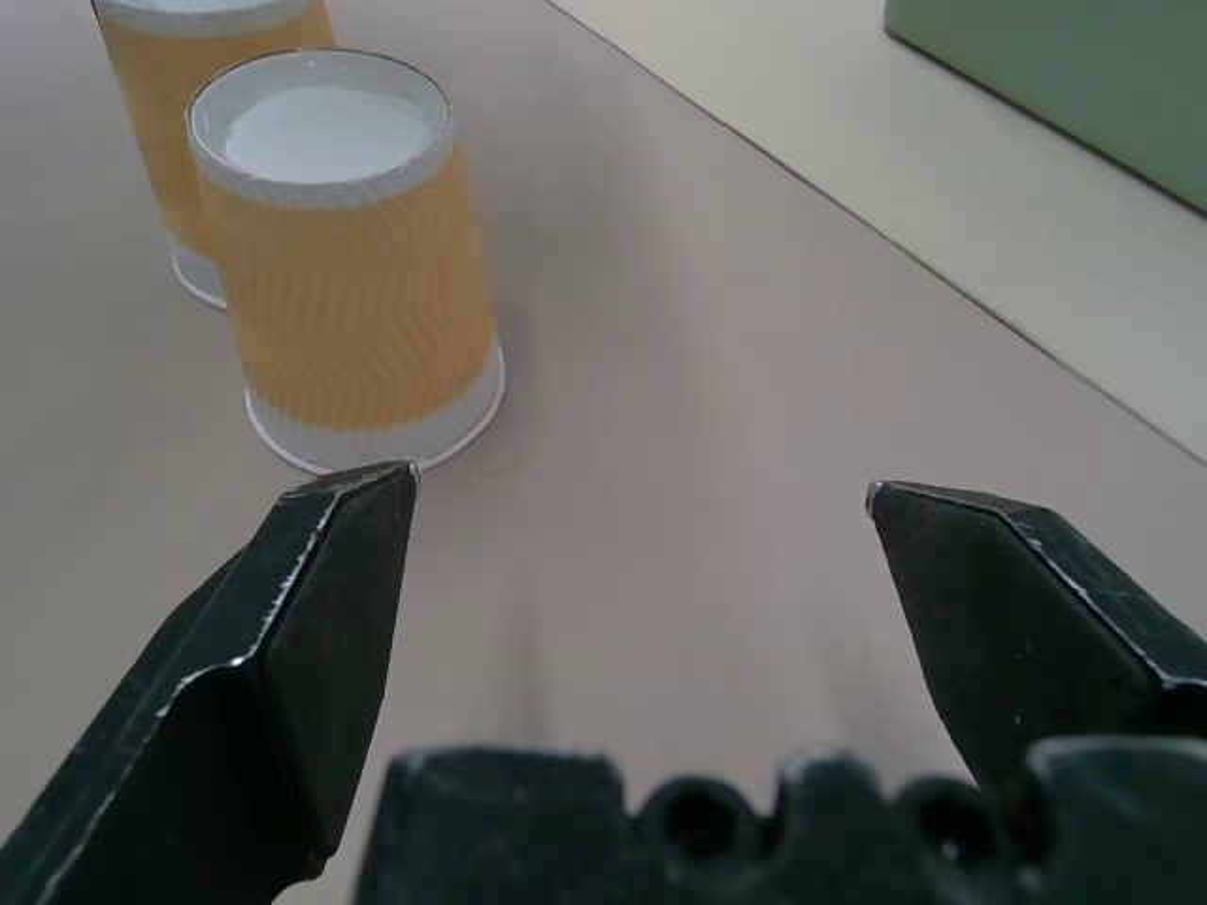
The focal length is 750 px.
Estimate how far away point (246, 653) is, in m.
0.057
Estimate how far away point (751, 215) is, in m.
0.302
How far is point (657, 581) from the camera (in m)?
0.193
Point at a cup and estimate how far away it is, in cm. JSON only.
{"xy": [325, 149], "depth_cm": 15.8}
